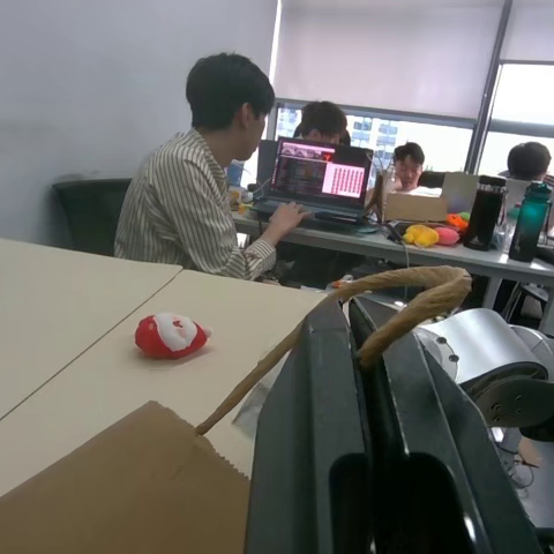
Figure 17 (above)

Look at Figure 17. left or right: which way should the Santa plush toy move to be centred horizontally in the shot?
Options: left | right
right
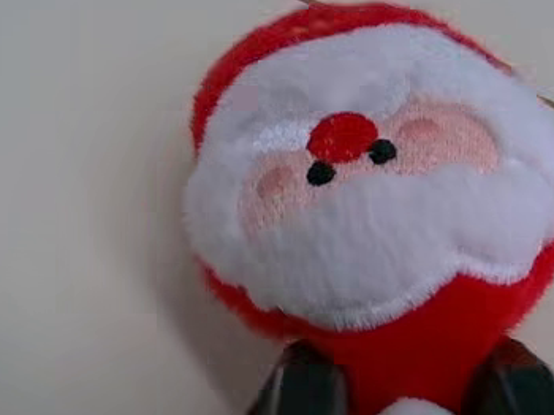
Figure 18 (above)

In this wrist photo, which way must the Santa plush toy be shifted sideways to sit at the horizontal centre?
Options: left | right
left
